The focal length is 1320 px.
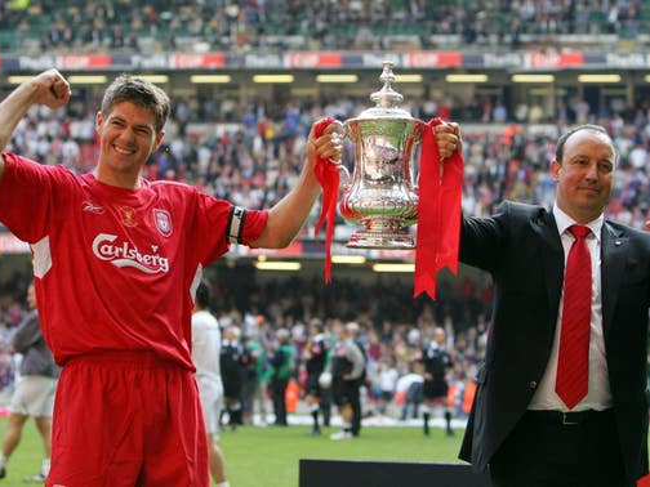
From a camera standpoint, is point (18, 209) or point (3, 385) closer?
point (18, 209)

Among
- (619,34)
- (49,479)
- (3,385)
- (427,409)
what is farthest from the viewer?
(619,34)

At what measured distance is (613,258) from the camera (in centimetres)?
526

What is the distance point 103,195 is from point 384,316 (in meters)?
30.9

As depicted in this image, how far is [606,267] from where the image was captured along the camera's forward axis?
17.2 feet

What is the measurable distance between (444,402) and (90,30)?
23.8 metres

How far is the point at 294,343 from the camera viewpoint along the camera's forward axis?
106 ft

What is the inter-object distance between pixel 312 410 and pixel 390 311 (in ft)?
46.0

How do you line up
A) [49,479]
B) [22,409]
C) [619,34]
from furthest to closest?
[619,34], [22,409], [49,479]

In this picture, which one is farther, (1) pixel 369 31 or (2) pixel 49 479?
(1) pixel 369 31

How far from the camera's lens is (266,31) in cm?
4131

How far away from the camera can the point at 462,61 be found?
38.1m

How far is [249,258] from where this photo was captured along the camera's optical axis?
36.9 metres

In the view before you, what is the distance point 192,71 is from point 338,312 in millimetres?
9425

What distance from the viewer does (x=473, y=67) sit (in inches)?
1502

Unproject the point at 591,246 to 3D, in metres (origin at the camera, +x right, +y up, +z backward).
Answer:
(1.08, -0.01, -5.34)

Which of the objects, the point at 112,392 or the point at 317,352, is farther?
the point at 317,352

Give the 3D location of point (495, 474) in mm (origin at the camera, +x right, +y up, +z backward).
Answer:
(675, -914, -5211)

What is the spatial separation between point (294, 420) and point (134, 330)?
75.0ft

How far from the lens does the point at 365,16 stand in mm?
41675

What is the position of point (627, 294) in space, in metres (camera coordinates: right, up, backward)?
(1.19, -0.20, -5.21)

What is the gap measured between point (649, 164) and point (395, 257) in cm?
743

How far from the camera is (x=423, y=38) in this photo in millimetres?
39531
